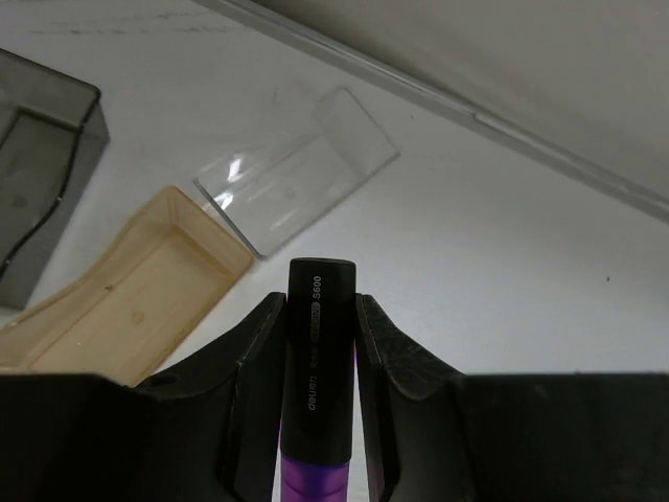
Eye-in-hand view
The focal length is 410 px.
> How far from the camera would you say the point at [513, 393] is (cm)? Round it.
3 cm
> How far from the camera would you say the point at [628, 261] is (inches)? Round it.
20 in
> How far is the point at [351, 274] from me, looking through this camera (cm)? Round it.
14 cm
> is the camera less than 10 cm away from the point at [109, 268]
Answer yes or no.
no
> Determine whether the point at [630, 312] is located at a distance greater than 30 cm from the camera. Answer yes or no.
yes
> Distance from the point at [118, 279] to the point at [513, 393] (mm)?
333 mm
